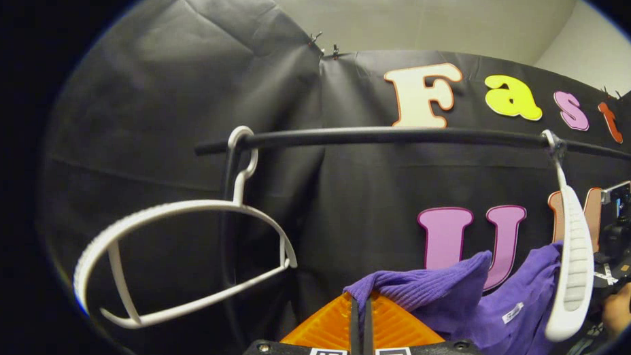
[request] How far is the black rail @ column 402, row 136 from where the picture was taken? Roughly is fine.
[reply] Maybe 18 cm.
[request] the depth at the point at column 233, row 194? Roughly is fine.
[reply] It's about 21 cm away.
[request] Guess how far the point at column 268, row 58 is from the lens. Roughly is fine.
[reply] About 48 cm.
